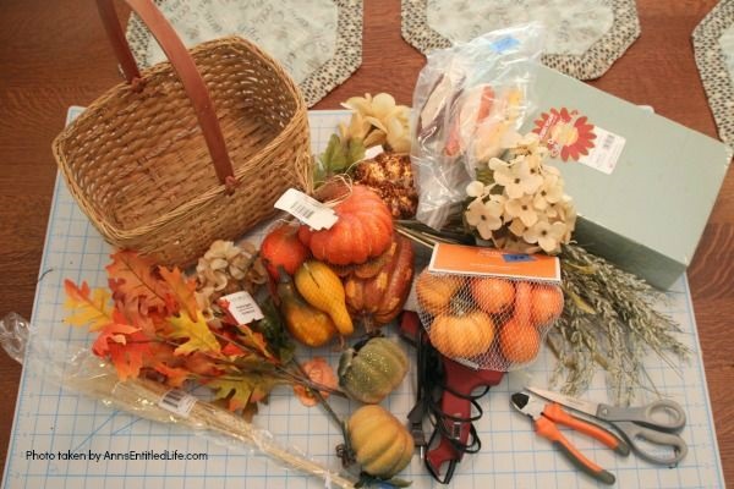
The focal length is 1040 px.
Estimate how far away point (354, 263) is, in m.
1.309
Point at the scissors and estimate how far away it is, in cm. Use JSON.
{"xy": [636, 424], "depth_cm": 131.4}
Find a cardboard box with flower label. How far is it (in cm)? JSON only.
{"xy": [629, 176], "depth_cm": 135.7}
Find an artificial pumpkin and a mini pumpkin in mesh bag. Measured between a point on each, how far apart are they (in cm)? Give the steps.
Artificial pumpkin: at (352, 230), depth ≈ 127.1 cm
Mini pumpkin in mesh bag: at (487, 318), depth ≈ 127.3 cm
Gap in the image plane ≈ 19.7 cm
Depth gap = 127.3 − 127.1 = 0.2 cm
Straight-line distance = √(gap in the image plane² + depth gap²) = √(19.7² + 0.2²) = 19.7 cm
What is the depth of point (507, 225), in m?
1.294
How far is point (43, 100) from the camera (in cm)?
166.9
